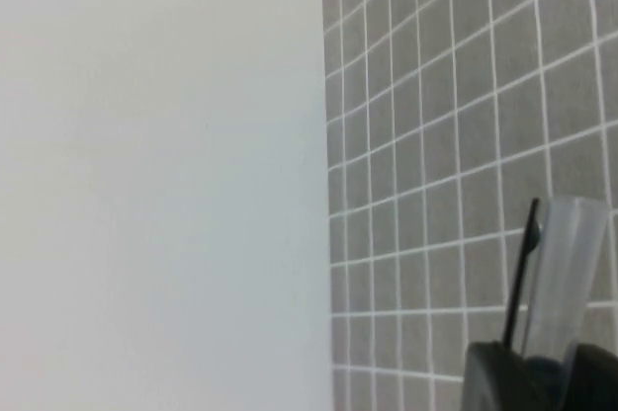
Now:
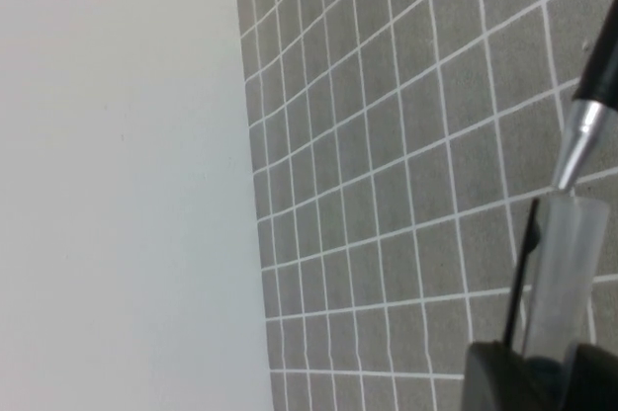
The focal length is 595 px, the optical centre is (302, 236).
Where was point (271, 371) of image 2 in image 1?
[333, 367]
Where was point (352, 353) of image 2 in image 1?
[423, 355]
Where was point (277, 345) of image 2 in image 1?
[342, 341]
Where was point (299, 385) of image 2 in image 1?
[362, 383]
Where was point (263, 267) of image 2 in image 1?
[332, 262]
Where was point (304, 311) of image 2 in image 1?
[373, 310]
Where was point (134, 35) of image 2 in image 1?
[222, 26]
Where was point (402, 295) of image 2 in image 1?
[485, 301]
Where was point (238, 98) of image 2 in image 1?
[318, 93]
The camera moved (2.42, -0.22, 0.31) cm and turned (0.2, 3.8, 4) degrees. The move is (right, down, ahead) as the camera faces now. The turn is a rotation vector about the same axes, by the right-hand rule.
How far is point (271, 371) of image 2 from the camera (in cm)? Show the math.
Match in image 1: (333, 367)
Lens distortion: small
With the camera's turn undone = (333, 367) rotated by (-0.2, -3.8, -4) degrees = (303, 368)
Parallax in x = 303 − 271 = 32 px
Pixels from centre = 303 − 302 = 1 px
Depth = (focal length × move right − pixels from centre × move ahead) / parallax = (595 × 2.42 − 1 × 0.31) / 32 = (1439.9 − 0.31) / 32 = 1439.59 / 32 = 45.0 cm
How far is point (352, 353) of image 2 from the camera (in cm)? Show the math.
Match in image 1: (423, 355)
Lens distortion: small
With the camera's turn undone = (423, 355) rotated by (-0.2, -3.8, -4) degrees = (390, 348)
Parallax in x = 390 − 352 = 38 px
Pixels from centre = 390 − 302 = 88 px
Depth = (focal length × move right − pixels from centre × move ahead) / parallax = (595 × 2.42 − 88 × 0.31) / 38 = (1439.9 − 27.28) / 38 = 1412.62 / 38 = 37.2 cm
